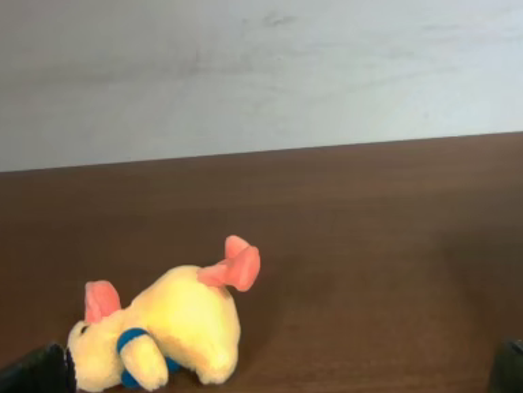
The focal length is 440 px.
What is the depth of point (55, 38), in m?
0.561
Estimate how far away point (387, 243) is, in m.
0.411
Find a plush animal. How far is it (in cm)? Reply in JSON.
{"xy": [176, 330], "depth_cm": 28.3}
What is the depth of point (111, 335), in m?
0.293
